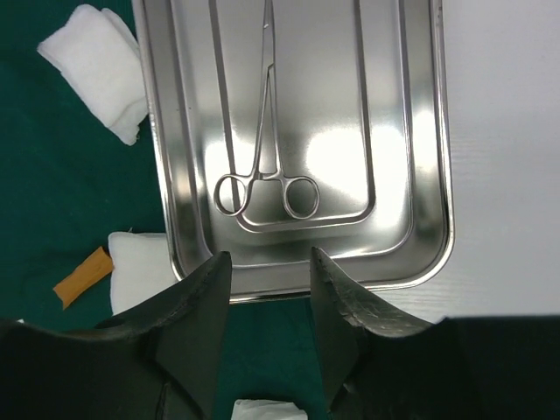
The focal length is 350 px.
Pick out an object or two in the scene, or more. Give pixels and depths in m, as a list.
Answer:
- steel tray (442, 174): 0.186 m

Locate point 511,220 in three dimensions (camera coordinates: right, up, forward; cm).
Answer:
(15.1, -0.6, 22.5)

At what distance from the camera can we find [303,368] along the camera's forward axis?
249mm

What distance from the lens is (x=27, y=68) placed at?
0.787 ft

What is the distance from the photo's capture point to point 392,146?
22.3 cm

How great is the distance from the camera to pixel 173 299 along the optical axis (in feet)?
0.296

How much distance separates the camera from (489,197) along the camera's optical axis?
22.4 centimetres

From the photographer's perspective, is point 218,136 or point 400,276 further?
point 218,136

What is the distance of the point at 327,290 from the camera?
9.6cm

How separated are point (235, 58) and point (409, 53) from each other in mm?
110

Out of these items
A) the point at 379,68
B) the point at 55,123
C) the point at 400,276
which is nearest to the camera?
the point at 400,276

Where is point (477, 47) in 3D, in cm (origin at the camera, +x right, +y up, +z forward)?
(12.2, 10.2, 21.3)

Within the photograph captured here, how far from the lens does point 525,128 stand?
0.217 meters

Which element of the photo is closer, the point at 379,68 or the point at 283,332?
the point at 379,68

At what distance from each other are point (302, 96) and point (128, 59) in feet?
0.383

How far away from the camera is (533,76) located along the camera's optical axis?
8.34 inches

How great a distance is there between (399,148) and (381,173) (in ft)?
0.065

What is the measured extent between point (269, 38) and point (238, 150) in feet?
0.243
